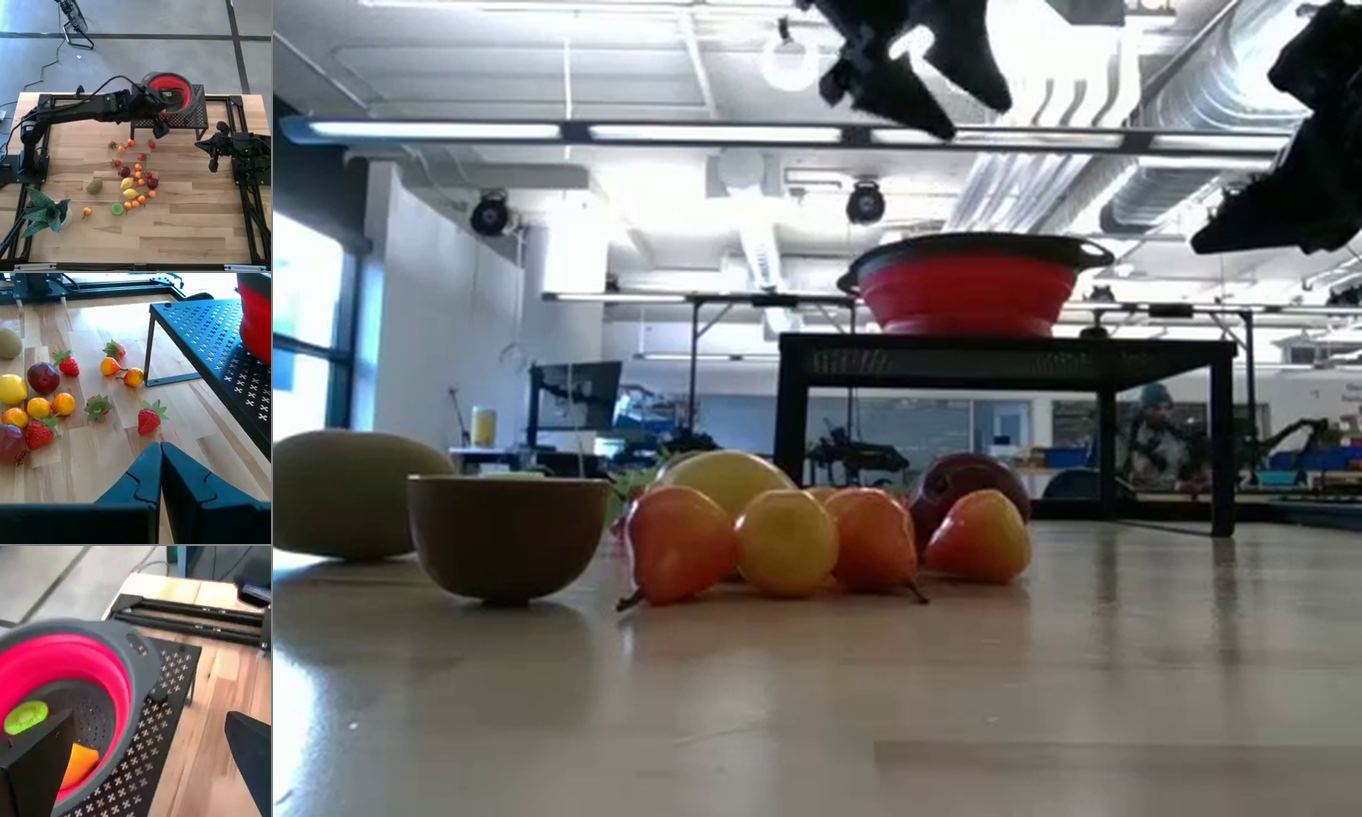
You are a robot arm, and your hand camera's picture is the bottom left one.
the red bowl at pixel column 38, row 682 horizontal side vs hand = left
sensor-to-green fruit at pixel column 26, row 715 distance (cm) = 25.8
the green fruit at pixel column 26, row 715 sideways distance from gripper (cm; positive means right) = -12.1
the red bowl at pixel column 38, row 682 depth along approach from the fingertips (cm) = 18.3
